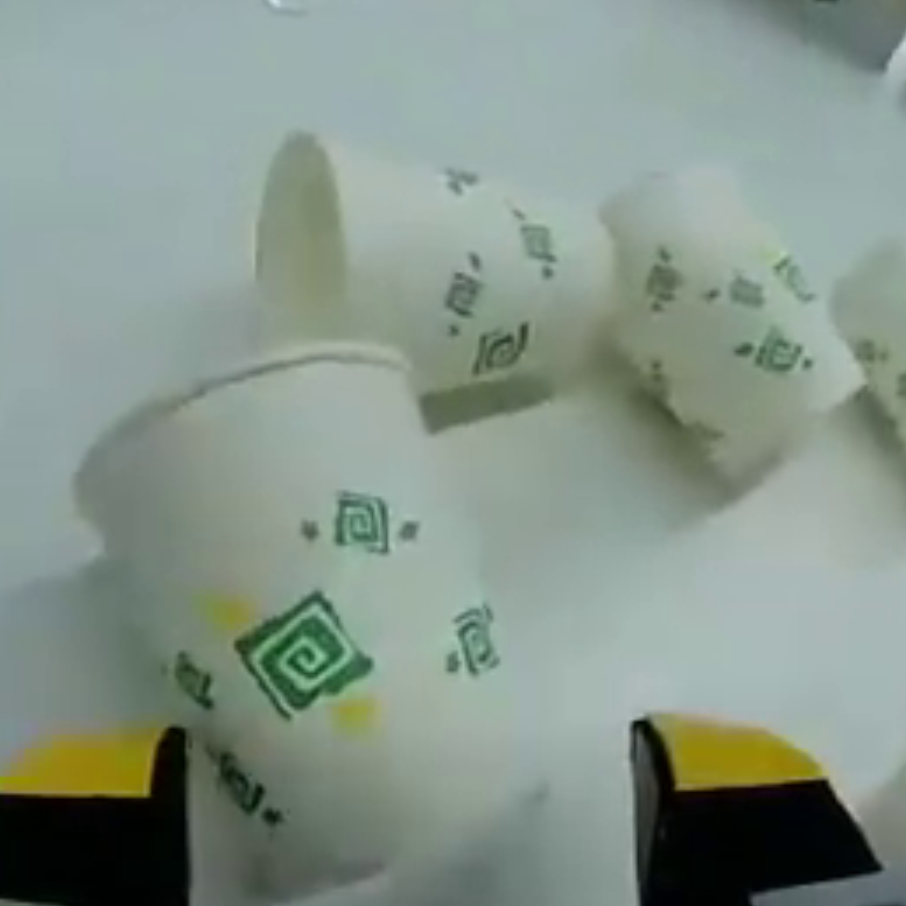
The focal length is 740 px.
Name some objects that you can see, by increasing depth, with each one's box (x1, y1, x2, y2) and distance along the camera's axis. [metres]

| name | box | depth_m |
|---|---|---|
| white paper cup | [77, 346, 521, 896] | 0.108 |
| white paper cup | [255, 133, 612, 395] | 0.167 |
| white paper cup | [605, 168, 864, 483] | 0.184 |

